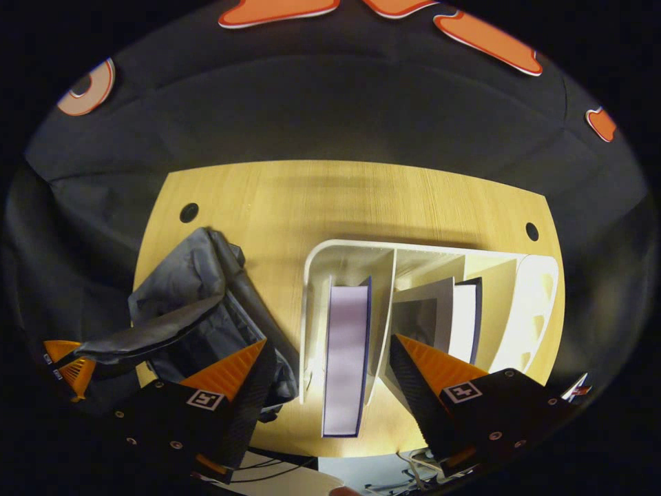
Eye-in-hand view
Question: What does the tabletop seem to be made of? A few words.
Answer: Light-coloured wood

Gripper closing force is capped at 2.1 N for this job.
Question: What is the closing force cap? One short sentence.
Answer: The closing force is capped at 2.1 N.

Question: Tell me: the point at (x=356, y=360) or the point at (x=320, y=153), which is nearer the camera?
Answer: The point at (x=356, y=360), I think.

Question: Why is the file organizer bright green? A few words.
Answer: It's white or cream, not green.

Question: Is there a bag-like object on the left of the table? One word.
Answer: Yes

